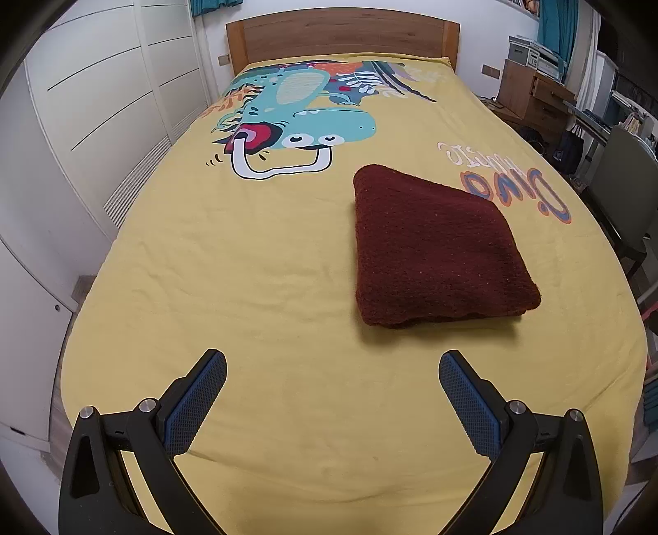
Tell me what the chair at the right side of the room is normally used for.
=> It is normally used for sitting on.
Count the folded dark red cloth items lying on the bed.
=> Just one.
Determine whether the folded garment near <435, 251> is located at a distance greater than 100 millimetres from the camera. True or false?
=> true
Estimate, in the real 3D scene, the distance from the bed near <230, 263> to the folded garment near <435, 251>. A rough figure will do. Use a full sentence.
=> The Euclidean distance from the bed near <230, 263> to the folded garment near <435, 251> measures 298 millimetres.
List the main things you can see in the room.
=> There is a bed with a yellow cartoon-print sheet, a folded dark red cloth, a white wardrobe, a wooden nightstand, a chair and teal curtains.
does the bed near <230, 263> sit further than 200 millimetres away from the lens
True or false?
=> true
